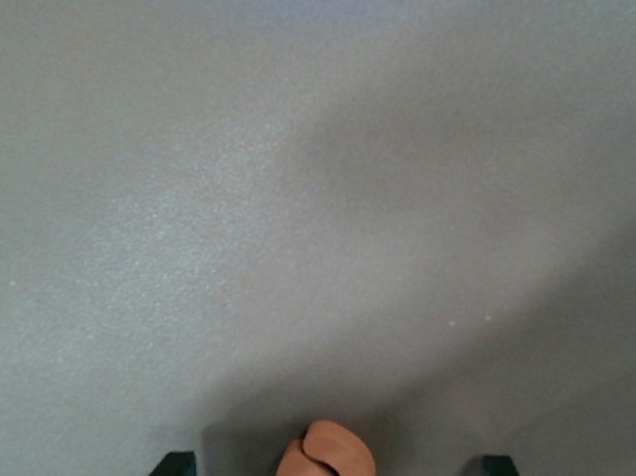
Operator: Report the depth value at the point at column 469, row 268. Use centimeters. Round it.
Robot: 14
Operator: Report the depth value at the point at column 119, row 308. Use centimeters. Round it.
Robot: 16
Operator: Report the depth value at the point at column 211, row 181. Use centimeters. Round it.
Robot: 15
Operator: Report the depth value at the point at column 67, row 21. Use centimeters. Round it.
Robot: 15
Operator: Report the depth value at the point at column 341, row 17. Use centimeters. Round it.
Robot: 14
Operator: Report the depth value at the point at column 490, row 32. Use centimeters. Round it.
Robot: 13
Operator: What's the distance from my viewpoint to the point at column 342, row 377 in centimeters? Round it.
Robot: 15
